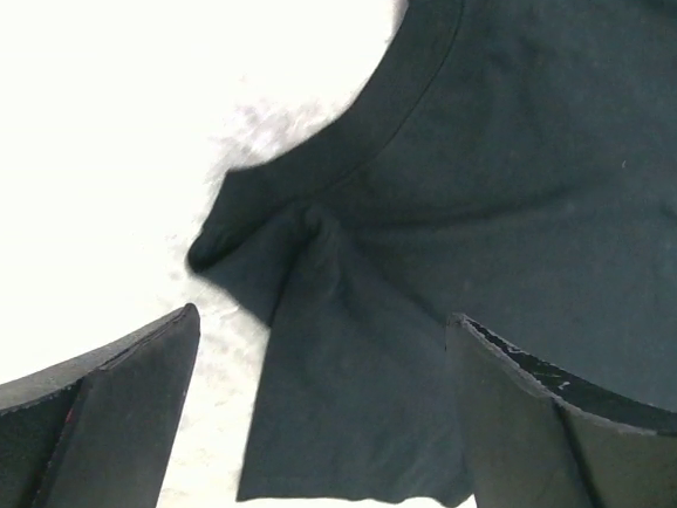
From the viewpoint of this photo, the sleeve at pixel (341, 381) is 29.3 cm away.
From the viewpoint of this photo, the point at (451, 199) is 25.8 cm away.
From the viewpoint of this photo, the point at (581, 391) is 8.4 cm away.
